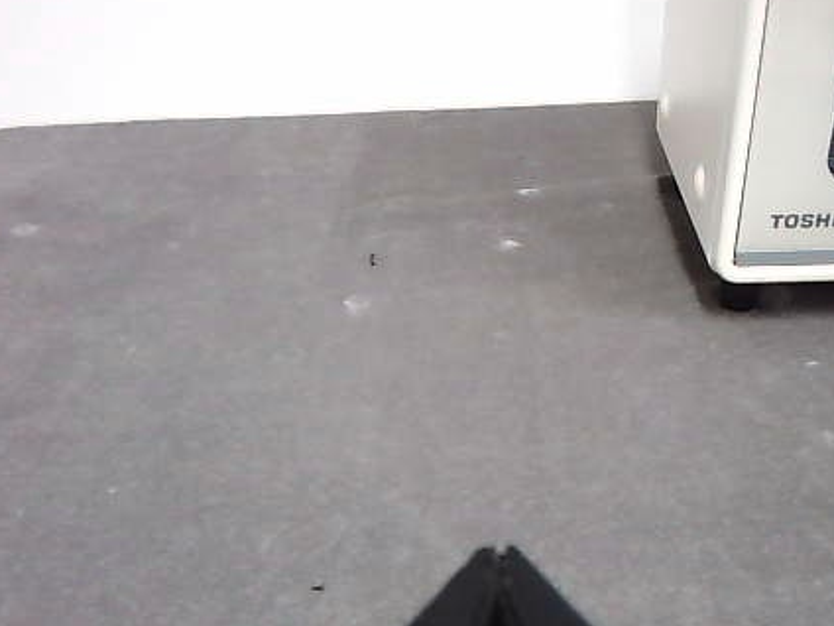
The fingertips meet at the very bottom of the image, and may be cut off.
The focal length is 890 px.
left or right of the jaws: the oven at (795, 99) Right
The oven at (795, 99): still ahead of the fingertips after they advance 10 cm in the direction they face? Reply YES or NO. YES
